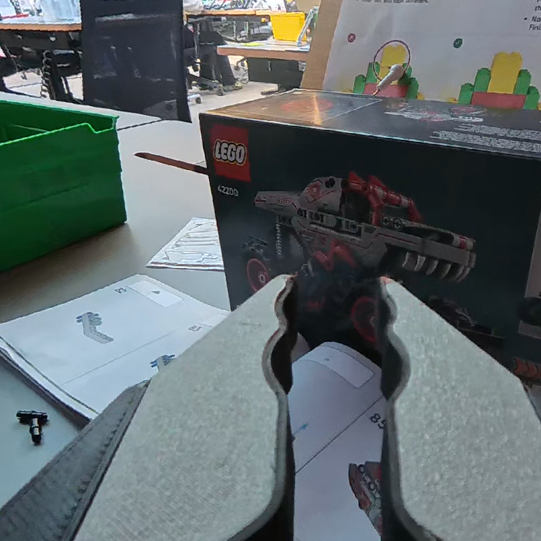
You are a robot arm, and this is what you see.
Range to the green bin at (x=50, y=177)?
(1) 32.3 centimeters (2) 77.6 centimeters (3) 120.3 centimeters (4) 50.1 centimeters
(4)
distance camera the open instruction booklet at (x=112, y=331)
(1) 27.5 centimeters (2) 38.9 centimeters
(2)
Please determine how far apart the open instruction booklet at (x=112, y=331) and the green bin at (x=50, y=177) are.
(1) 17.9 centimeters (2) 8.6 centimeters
(1)
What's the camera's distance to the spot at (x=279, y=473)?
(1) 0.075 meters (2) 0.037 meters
(1)
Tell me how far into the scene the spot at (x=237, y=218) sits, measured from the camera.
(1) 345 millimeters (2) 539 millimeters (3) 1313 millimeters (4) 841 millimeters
(1)
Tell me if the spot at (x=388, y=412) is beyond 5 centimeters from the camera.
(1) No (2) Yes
(2)
